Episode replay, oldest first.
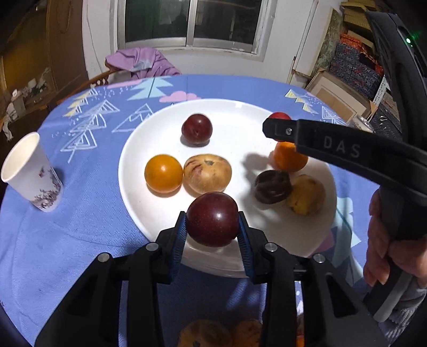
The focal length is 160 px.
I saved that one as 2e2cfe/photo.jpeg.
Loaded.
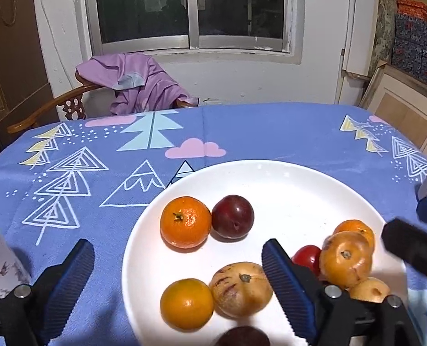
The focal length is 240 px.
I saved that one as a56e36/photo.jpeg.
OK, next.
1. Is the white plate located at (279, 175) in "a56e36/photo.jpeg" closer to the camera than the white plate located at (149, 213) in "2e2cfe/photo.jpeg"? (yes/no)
No.
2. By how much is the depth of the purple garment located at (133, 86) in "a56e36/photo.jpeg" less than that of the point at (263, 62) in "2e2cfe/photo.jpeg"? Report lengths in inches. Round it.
8 in.
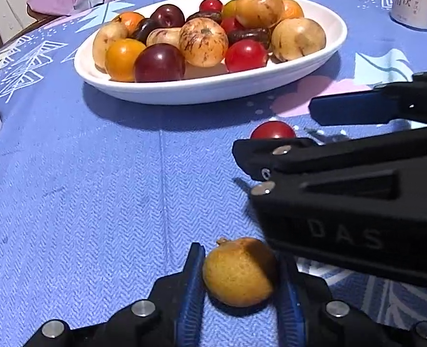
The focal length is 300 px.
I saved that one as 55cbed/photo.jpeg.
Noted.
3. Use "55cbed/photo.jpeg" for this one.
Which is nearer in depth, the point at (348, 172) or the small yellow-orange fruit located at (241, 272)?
The point at (348, 172).
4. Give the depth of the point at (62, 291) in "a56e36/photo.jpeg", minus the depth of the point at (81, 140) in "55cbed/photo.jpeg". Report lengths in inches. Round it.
-6 in.
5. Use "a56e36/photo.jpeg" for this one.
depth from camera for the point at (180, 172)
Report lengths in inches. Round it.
13 in.
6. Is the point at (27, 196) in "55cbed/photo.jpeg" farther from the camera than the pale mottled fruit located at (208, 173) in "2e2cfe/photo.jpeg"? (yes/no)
Yes.
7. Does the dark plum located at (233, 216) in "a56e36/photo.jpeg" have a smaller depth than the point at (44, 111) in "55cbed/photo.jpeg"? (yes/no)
Yes.
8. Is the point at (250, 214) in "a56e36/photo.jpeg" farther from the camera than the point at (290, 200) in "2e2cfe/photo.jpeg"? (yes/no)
Yes.
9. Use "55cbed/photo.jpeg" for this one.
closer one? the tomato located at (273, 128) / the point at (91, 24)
The tomato located at (273, 128).
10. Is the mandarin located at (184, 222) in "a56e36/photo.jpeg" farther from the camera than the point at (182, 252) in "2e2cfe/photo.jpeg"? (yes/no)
Yes.
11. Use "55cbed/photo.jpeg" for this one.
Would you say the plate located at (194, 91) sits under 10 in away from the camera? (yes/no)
Yes.
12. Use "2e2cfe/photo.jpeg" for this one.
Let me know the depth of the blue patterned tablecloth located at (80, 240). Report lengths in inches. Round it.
5 in.
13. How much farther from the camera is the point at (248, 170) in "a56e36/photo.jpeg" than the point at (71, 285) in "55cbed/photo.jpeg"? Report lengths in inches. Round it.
6 in.
